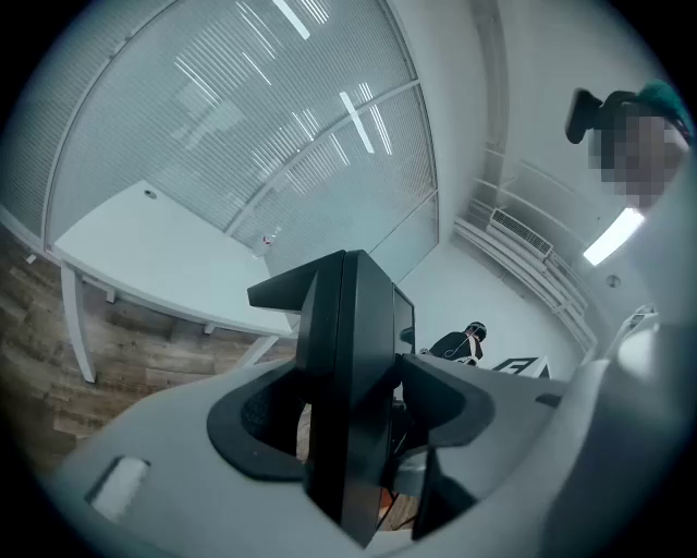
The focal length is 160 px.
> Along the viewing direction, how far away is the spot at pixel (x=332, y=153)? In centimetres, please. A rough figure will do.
It's 87 cm away.
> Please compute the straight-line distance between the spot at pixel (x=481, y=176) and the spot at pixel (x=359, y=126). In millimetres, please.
It's about 2469 mm.
